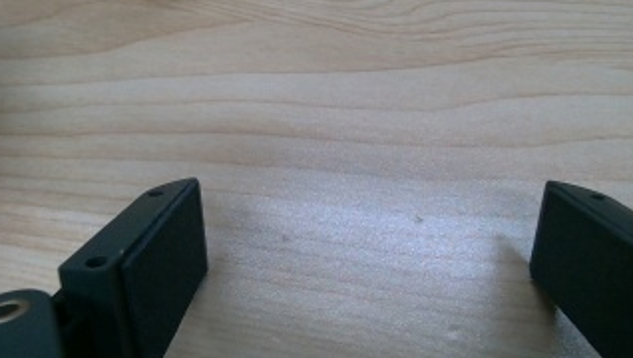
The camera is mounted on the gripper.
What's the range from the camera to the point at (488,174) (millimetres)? Approximately 110 millimetres.
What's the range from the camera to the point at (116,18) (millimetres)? Approximately 143 millimetres.
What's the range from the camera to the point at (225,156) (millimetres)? Approximately 116 millimetres.
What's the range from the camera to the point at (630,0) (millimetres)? Approximately 141 millimetres.
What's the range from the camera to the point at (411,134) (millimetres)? Approximately 117 millimetres.
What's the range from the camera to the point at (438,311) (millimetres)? Approximately 94 millimetres.
